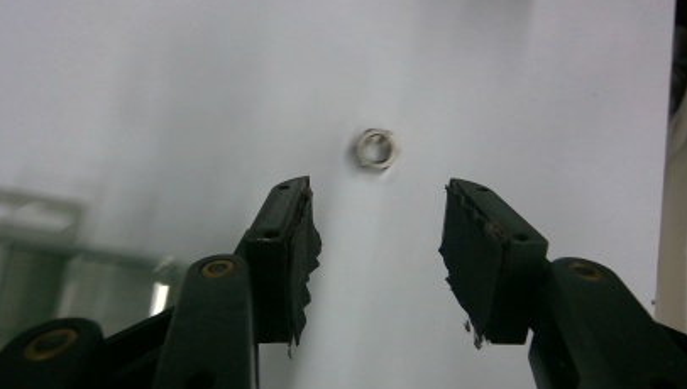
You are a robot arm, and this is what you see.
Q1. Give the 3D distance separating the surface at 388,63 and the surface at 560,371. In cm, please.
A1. 17.6

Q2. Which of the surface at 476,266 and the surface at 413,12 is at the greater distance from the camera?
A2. surface at 413,12

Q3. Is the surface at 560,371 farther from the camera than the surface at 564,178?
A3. No.

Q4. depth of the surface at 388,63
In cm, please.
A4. 20.5

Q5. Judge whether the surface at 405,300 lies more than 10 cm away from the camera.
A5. Yes.

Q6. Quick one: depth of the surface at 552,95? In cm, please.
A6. 21.2

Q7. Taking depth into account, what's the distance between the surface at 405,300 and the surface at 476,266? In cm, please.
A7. 11.3

